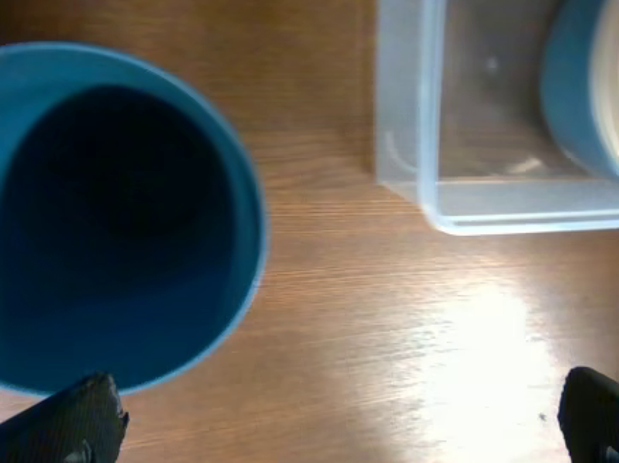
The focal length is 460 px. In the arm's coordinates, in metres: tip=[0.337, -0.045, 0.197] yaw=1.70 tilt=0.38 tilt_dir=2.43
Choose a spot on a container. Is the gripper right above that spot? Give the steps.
Container: pixel (472, 161)
Spot straight below the gripper: (251, 218)
Offset right in the picture ≈ 0.158 m
Offset up in the picture ≈ 0.036 m
Picture right, in the arm's axes = (cos(yaw), sin(yaw)) = (cos(1.70), sin(1.70)) = (-0.129, 0.992)
Picture up, in the arm's axes = (-sin(yaw), cos(yaw)) = (-0.992, -0.129)
Move = offset right * picture right + offset up * picture up = 0.158 * (-0.129, 0.992) + 0.036 * (-0.992, -0.129) = (-0.056, 0.152) m
New position = tip + move = (0.337, -0.045) + (-0.056, 0.152) = (0.281, 0.107) m
Distance to move = sqrt((-0.056)^2 + 0.152^2) = 0.162 m
Lined up (within 0.02 m)? 0.162 >= 0.02, so no
